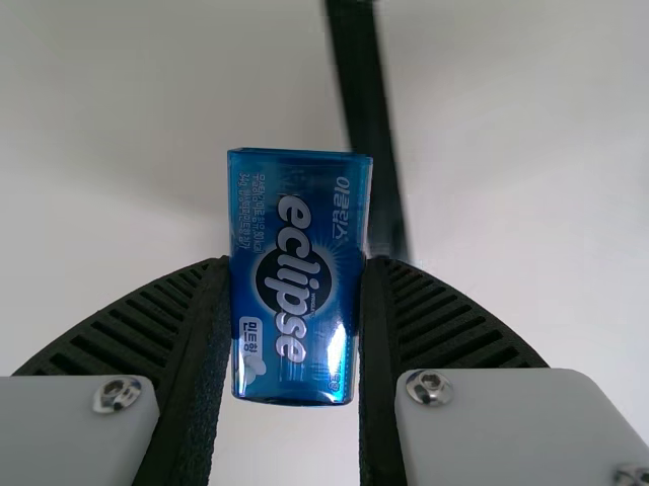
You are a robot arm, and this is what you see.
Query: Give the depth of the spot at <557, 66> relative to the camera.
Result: 147 mm
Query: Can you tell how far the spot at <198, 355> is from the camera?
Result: 77 mm
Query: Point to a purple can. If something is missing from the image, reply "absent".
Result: absent
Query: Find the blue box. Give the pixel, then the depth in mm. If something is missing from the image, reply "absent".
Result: <297, 223>, 103 mm
